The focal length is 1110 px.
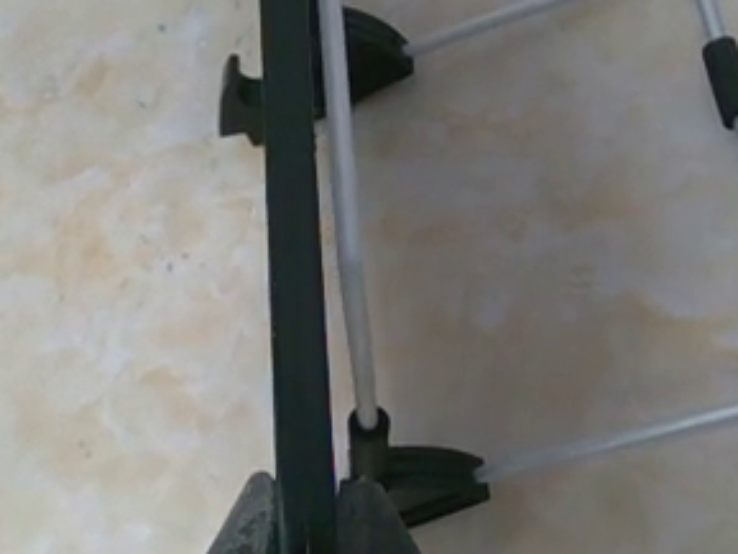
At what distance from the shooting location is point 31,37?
50.3 centimetres

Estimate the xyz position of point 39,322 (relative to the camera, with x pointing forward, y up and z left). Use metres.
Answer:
(0.441, -0.019, 0.132)

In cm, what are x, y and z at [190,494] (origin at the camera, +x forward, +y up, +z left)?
(37.7, -7.5, 6.2)

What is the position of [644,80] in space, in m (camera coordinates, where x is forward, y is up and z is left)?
(0.346, 0.060, -0.085)

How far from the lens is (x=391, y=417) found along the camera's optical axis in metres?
0.348

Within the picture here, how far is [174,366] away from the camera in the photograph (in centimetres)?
39.9

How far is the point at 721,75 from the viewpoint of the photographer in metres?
0.330

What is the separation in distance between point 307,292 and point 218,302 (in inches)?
11.18

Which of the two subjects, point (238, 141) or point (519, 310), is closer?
point (519, 310)

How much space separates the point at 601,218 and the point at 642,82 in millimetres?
45

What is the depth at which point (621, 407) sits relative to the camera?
31.4 centimetres

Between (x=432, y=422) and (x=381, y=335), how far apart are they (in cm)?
3.6

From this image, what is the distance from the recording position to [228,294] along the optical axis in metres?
0.398

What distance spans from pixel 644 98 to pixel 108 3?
0.249 m

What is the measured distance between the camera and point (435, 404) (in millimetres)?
343

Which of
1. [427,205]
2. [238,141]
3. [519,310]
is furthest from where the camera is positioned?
[238,141]

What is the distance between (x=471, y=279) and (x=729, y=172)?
0.274 ft

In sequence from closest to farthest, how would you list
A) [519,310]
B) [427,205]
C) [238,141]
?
1. [519,310]
2. [427,205]
3. [238,141]

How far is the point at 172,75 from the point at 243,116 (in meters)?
0.078

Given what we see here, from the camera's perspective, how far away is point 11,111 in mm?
493

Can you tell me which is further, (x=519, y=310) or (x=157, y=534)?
(x=157, y=534)

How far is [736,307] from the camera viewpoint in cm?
30.8
